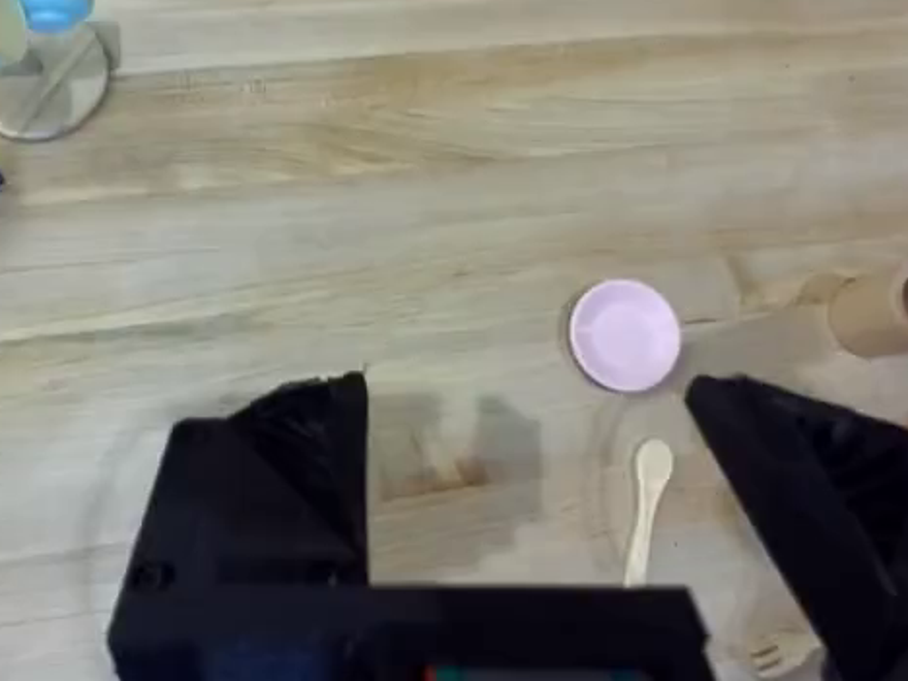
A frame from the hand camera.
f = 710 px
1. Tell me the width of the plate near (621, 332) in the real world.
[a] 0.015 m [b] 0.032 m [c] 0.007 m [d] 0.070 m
d
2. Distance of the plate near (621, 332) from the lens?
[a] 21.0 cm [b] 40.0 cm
b
